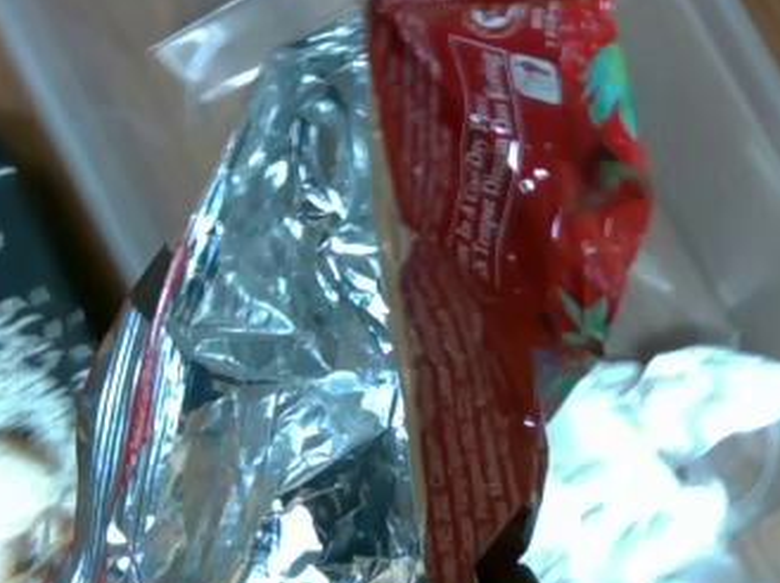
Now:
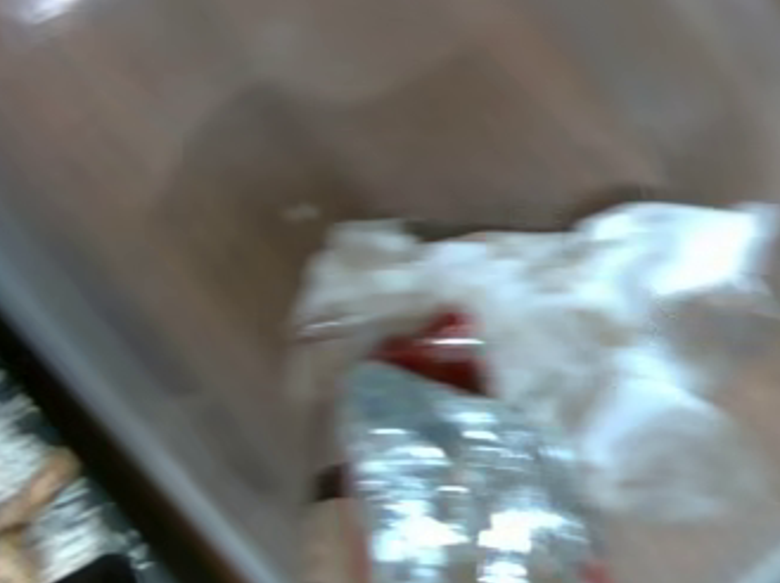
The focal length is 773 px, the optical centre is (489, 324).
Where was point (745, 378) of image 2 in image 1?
[773, 524]
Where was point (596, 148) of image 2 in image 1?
[668, 293]
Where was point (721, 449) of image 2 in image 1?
out of view
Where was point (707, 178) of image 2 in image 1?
[764, 337]
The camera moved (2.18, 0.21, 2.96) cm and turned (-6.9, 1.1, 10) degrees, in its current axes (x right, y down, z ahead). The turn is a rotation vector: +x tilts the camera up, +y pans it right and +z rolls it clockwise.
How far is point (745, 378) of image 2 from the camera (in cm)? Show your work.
Match in image 1: (773, 524)
Lens distortion: small
Corrected for the turn = (773, 524) rotated by (6.9, -1.1, -10) degrees = (773, 377)
Parallax in x = 773 - 745 = 28 px
Pixels from centre = 773 - 489 = 284 px
Depth = (focal length · move right - pixels from centre · move ahead) / parallax = (773 · 2.18 - 284 · 2.96) / 28 = (1685.14 - 840.64) / 28 = 844.5 / 28 = 30.2 cm
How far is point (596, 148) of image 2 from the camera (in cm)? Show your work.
Match in image 1: (668, 293)
Lens distortion: small
Corrected for the turn = (668, 293) rotated by (6.9, -1.1, -10) degrees = (639, 170)
Parallax in x = 639 - 596 = 43 px
Pixels from centre = 639 - 489 = 150 px
Depth = (focal length · move right - pixels from centre · move ahead) / parallax = (773 · 2.18 - 150 · 2.96) / 43 = (1685.14 - 444) / 43 = 1241.14 / 43 = 28.9 cm
